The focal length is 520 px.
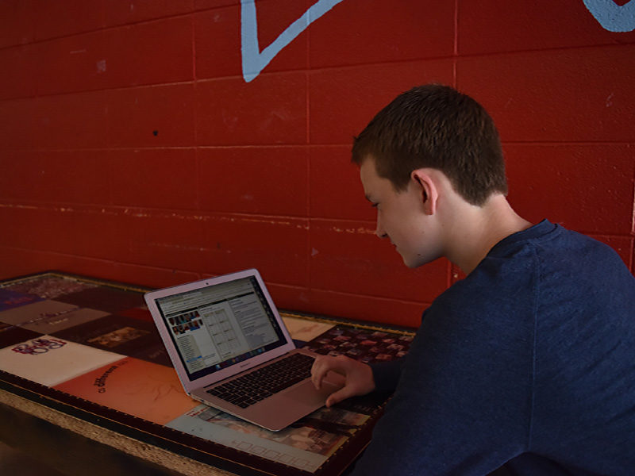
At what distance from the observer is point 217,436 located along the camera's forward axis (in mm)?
1090

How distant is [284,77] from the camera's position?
1.97 m

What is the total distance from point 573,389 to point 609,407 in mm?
71

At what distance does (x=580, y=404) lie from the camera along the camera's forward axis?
73 cm

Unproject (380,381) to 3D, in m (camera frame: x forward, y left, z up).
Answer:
(1.24, -0.15, -0.34)

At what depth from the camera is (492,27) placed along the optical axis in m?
1.62

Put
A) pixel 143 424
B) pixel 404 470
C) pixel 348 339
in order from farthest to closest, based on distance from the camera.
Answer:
pixel 348 339
pixel 143 424
pixel 404 470

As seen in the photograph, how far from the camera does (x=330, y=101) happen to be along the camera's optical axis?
74.6 inches

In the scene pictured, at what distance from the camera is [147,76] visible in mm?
2317

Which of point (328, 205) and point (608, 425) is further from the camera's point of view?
point (328, 205)

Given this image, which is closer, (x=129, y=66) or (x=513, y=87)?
(x=513, y=87)

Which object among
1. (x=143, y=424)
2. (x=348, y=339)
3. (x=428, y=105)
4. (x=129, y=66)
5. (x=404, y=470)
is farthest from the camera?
(x=129, y=66)

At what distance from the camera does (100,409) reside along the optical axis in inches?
47.8

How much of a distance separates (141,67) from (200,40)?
355 mm

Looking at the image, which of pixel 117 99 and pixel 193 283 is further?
pixel 117 99

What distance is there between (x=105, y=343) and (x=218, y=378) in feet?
1.75

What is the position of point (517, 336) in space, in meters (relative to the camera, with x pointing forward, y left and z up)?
(0.71, -0.27, -0.13)

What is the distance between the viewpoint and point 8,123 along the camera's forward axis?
2.88 meters

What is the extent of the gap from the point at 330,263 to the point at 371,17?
2.91 feet

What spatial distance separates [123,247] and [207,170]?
66 cm

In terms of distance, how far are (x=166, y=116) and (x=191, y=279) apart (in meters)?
0.74

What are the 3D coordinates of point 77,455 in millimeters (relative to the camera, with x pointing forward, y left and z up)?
(1496, 690, -626)

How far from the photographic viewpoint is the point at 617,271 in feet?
2.80
